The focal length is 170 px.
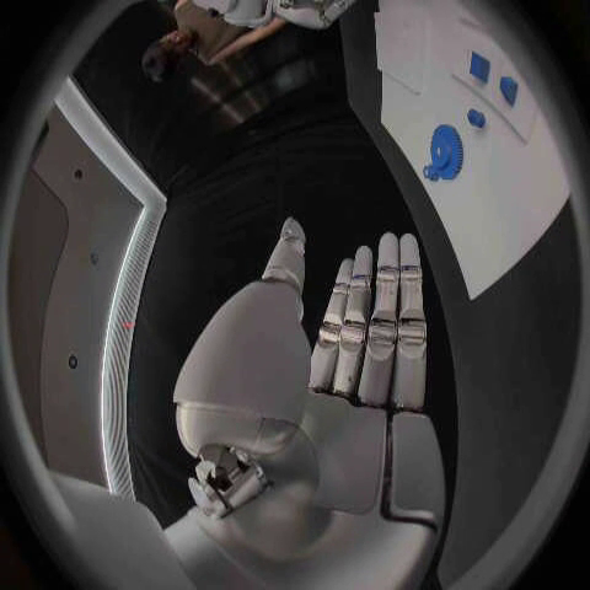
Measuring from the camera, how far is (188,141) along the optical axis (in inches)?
35.03

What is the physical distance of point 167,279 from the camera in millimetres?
820

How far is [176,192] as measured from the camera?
3.717 ft

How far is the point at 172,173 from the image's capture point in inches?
39.98

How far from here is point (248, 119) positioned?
894 mm

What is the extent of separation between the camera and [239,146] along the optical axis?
3.318 feet

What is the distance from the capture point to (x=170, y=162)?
948 mm

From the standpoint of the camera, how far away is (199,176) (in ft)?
3.578
